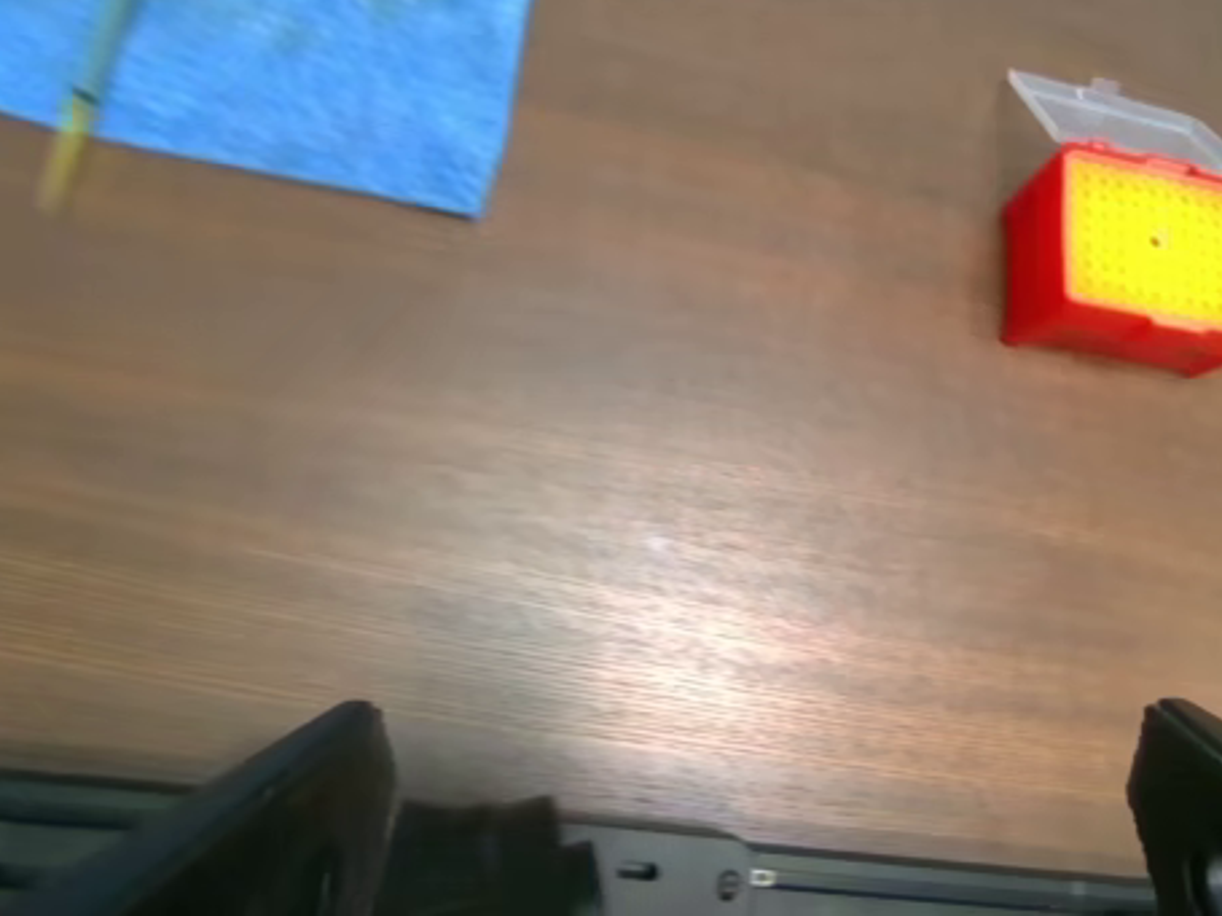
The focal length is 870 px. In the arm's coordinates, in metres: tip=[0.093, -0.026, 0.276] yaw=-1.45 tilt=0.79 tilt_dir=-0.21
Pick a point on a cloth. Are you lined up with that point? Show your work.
Cloth: at (315, 68)
Where the gripper would land if lowered vertically: (573, 691)
Offset right in the image ≈ -0.138 m
Offset up in the image ≈ 0.270 m
Image right, in the arm's axes = (cos(yaw), sin(yaw)) = (cos(-1.45), sin(-1.45)) = (0.121, -0.993)
Image up, in the arm's axes = (-sin(yaw), cos(yaw)) = (0.993, 0.121)
Move = offset right × image right + offset up × image up = -0.138 × (0.121, -0.993) + 0.270 × (0.993, 0.121) = (0.251, 0.170) m
New position = tip + move = (0.093, -0.026) + (0.251, 0.170) = (0.344, 0.144) m
Distance to move = √(0.251² + 0.170²) = 0.303 m
Lined up (within 0.02 m)? 0.303 ≥ 0.02, so no
